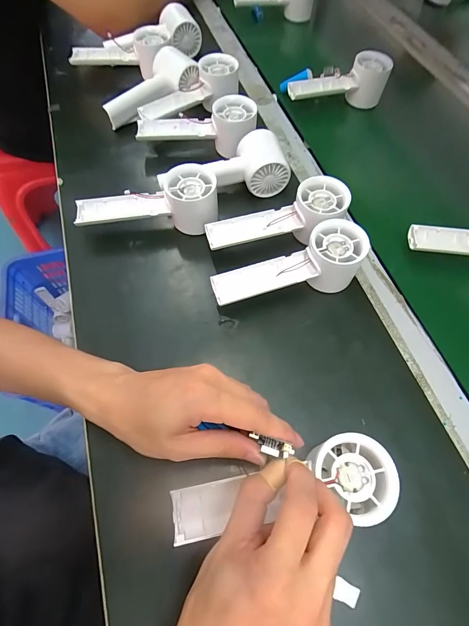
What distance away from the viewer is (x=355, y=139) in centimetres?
54.8

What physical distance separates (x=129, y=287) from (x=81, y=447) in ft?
0.837

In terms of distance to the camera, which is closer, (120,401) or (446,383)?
(120,401)

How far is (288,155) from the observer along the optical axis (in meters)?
0.451

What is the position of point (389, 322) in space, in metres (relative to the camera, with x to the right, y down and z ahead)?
(0.166, 0.011, 0.332)

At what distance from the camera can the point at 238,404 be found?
210 mm

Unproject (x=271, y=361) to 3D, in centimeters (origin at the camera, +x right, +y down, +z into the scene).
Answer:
(3.7, 4.8, 30.9)

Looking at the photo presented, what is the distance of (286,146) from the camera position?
466 mm

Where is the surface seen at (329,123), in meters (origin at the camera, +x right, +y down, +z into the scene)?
(0.161, -0.316, 0.533)

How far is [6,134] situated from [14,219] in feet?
1.051

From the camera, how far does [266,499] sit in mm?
199

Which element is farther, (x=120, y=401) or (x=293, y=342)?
(x=293, y=342)

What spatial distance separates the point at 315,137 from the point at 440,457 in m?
0.509

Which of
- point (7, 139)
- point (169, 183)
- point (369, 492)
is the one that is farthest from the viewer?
point (7, 139)

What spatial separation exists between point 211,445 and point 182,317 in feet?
0.494

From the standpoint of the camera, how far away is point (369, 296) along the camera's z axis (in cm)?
34.6

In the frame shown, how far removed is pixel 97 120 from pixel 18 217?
0.603 meters

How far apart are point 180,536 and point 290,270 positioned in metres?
0.246

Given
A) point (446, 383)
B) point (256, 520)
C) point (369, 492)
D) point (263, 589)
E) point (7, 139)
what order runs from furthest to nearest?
point (7, 139), point (446, 383), point (369, 492), point (256, 520), point (263, 589)

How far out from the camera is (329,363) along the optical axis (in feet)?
0.996

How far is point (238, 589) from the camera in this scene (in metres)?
0.162

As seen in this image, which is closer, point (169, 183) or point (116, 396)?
point (116, 396)

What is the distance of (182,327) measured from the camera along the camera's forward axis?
33.3cm
